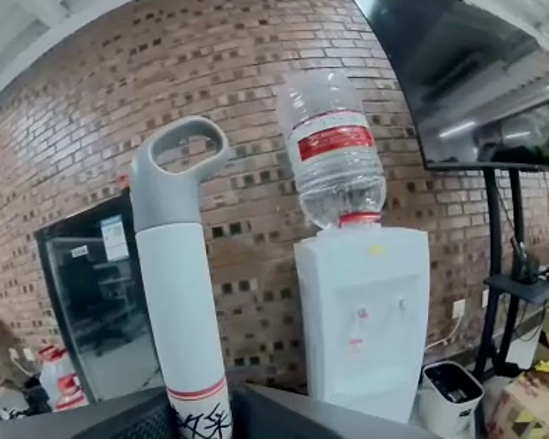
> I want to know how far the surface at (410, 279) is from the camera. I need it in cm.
about 53.1 cm
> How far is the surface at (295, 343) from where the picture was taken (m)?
about 0.916 m
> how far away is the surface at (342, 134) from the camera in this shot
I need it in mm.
about 578 mm
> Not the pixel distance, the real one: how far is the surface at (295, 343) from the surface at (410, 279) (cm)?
about 61.9 cm
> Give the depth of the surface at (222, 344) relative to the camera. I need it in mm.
about 879 mm
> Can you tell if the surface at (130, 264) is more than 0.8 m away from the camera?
nope
